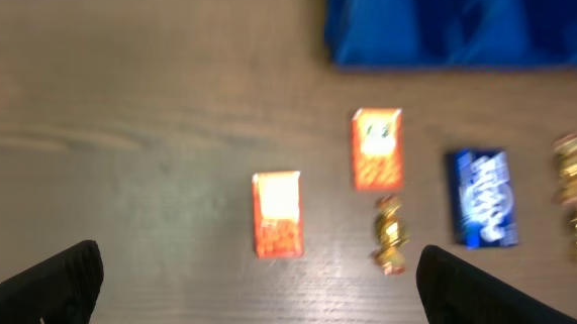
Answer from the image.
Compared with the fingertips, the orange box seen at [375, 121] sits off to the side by 3.6 in right.
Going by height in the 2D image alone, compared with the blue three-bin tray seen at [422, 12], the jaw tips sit lower.
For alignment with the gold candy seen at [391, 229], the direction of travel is right.
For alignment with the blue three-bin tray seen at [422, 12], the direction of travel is right.
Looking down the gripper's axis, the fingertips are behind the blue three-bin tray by 9.6 in.
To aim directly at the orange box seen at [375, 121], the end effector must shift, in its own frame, down.
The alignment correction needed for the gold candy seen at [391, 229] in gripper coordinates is 4.1 in right and 4.3 in down.
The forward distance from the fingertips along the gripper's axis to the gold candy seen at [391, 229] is 5.7 in.
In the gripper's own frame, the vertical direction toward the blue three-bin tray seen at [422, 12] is up.
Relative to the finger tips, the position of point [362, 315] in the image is lower.
